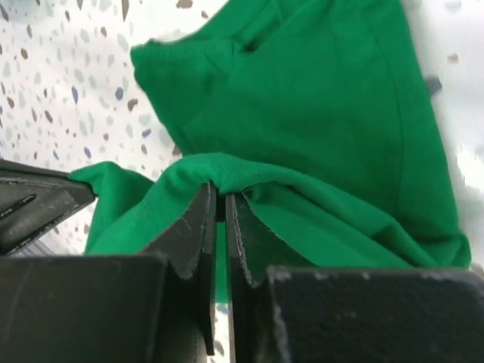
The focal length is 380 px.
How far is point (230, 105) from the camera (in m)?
0.289
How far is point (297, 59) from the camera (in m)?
0.248
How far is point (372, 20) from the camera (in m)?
0.216
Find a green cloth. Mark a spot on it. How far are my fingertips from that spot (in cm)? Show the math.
Where the fingertips would meet: at (221, 190), depth ≈ 14.9 cm
Green cloth: at (294, 105), depth ≈ 25.8 cm
Ahead = object depth − fingertip depth = 25.8 − 14.9 = 10.9 cm
Right of the fingertips ≈ 4.9 cm
Down from the fingertips ≈ -4.5 cm
Distance = √(ahead² + right² + down²) = √(10.9² + 4.9² + (-4.5)²) = 12.8 cm
